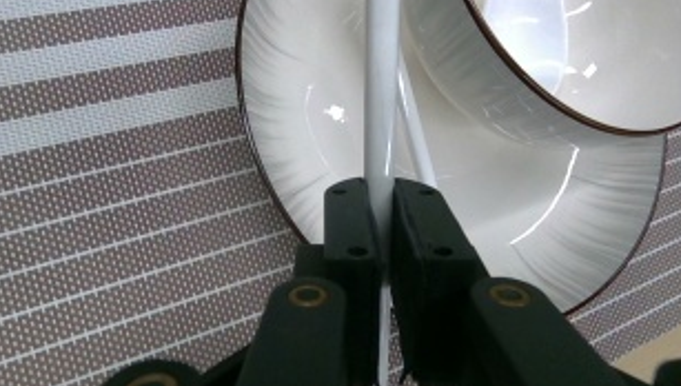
The spot at (x=577, y=200) or the spot at (x=43, y=318): which one is farther away from the camera?

spot at (x=577, y=200)

Compute the depth of the spot at (x=360, y=12) in camera coordinates. (Unit: cm) No need to be exact.

19

How far away from the viewer does the spot at (x=336, y=176) sit, in cm? No need to be exact.

18

How far into the scene is the spot at (x=342, y=12), counting from the camera, in cm? No need to be exact.

19

From this vantage point, how far off is the spot at (x=156, y=120), in cm? No need to be exact.

17

What's the z-distance of the spot at (x=404, y=105) from the camera, in cm? No need to be exact.

19

